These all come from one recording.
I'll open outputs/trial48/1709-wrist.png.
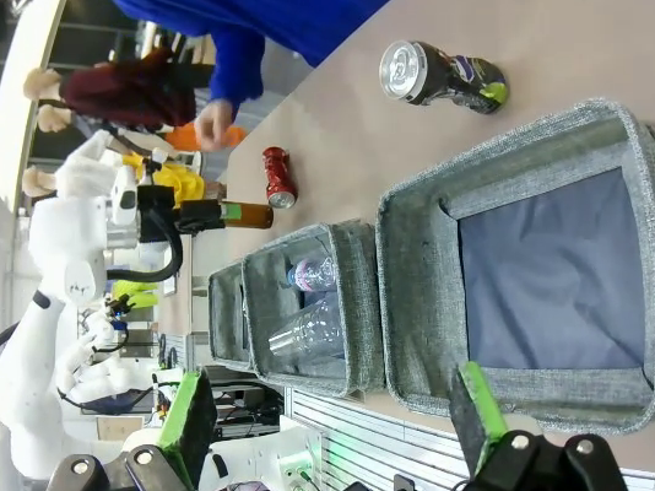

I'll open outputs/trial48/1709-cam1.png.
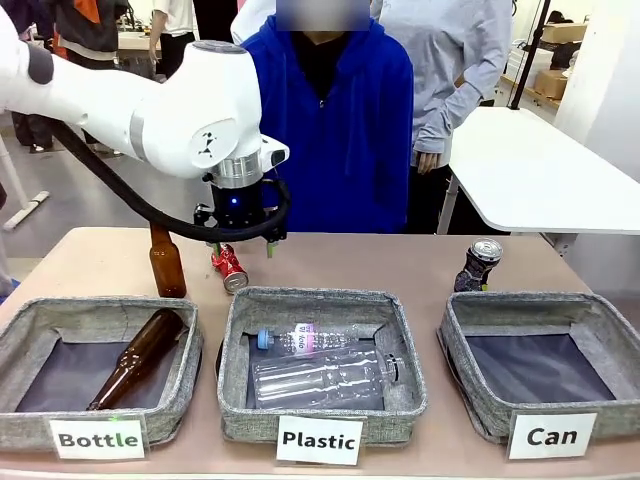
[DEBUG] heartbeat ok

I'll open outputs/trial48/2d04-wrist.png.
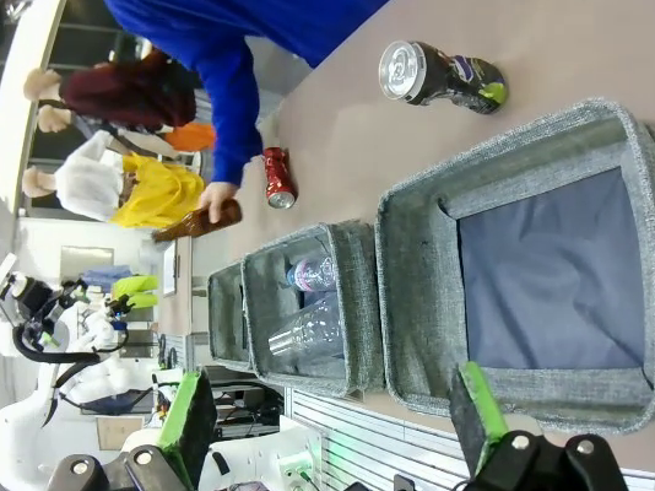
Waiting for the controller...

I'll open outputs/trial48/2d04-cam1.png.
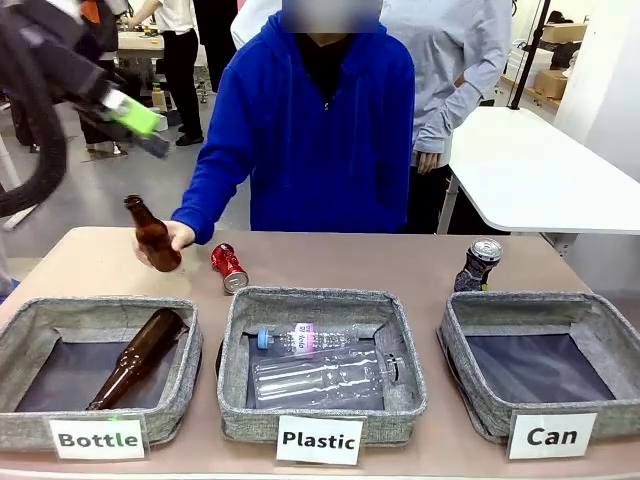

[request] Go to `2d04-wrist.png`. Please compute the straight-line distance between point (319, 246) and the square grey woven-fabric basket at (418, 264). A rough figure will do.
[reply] about 0.22 m
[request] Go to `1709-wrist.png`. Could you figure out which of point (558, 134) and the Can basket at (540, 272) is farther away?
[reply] the Can basket at (540, 272)
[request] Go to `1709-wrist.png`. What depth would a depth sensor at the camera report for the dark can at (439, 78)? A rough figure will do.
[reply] about 0.37 m
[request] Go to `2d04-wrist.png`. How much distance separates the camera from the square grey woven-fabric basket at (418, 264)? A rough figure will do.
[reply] about 0.48 m
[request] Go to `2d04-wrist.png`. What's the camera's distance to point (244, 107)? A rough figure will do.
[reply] about 0.81 m
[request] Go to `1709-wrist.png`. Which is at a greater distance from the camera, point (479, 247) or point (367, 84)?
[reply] point (367, 84)
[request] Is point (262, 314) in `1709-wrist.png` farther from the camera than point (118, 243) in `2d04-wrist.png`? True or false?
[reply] false
